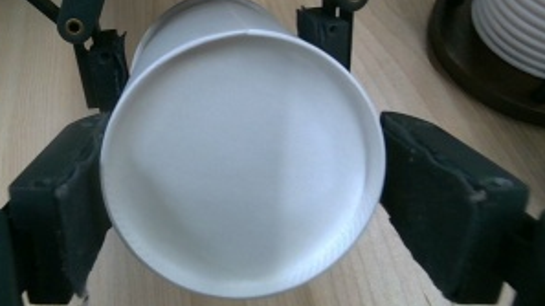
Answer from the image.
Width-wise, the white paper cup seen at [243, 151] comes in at 2in.
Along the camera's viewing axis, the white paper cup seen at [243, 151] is 3in out.
